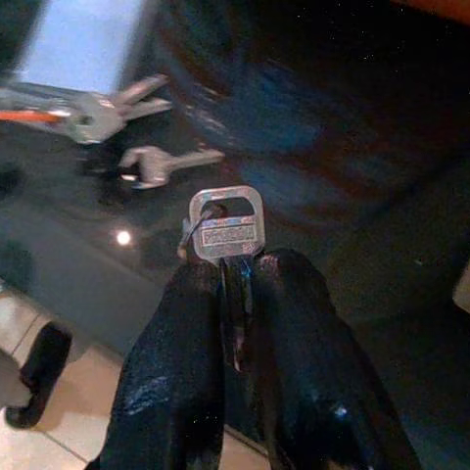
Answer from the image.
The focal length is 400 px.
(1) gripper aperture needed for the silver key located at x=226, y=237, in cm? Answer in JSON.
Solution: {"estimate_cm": 1.7}
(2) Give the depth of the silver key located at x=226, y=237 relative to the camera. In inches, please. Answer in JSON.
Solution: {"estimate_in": 3.9}
